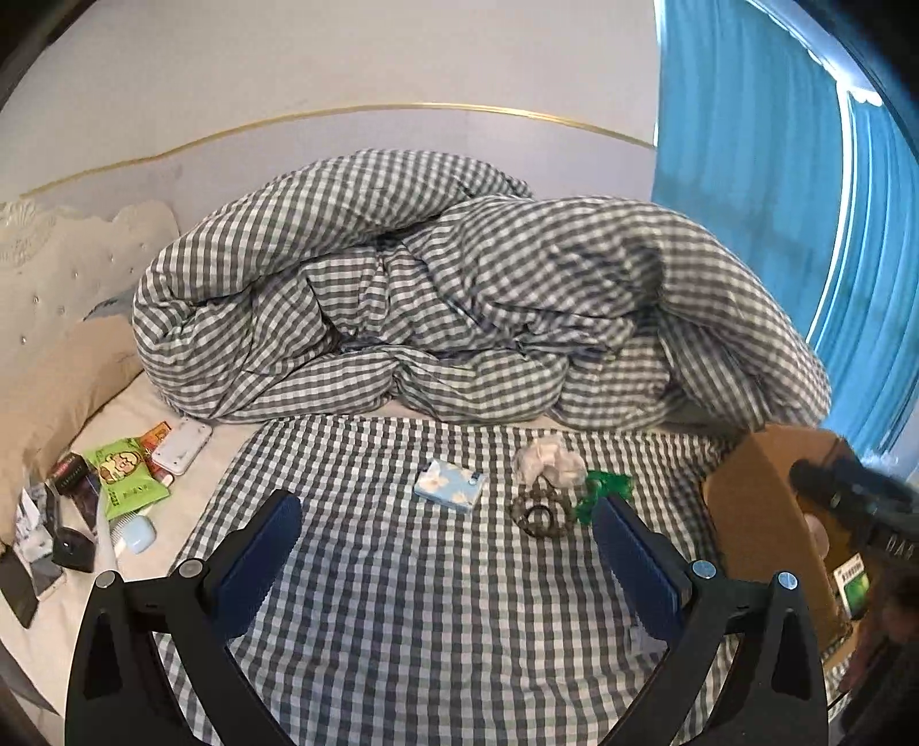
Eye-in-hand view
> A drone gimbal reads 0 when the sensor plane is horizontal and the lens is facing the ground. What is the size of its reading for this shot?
about 58°
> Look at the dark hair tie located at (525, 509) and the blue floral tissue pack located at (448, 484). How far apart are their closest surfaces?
about 4 cm
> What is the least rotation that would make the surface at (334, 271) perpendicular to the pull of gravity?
about 77°
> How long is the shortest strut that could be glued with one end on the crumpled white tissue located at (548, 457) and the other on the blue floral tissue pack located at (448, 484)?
about 5 cm
